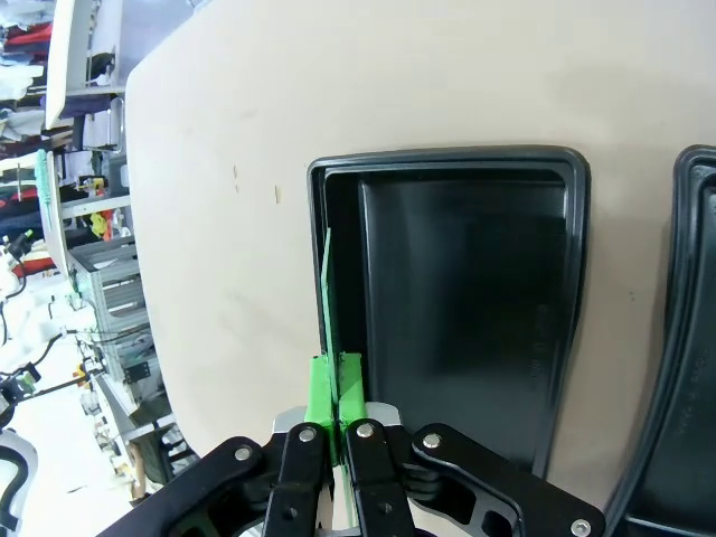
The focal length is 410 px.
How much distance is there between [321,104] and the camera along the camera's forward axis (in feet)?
0.761

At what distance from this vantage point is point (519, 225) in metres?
0.167

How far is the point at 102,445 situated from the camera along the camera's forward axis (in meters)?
1.704

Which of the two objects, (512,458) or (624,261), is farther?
(512,458)

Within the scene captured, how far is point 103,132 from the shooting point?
3429 millimetres

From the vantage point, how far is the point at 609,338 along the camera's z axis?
151 mm

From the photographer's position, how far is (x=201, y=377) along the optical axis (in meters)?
0.460

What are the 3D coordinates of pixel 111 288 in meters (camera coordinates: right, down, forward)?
(-1.304, 0.056, 1.848)

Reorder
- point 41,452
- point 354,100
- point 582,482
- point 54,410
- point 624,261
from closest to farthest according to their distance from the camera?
point 624,261
point 582,482
point 354,100
point 41,452
point 54,410

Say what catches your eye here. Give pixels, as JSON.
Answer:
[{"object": "BCB", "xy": [327, 324]}]

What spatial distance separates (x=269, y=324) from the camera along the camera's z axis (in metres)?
0.324

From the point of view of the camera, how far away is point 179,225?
406 mm

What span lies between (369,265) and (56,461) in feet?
7.565

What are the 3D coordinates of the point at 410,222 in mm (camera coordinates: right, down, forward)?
(26, -28, 206)

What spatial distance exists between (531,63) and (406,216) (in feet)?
0.324

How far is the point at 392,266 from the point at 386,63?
0.365 feet

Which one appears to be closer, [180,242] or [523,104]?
[523,104]

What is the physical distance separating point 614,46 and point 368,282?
0.176m
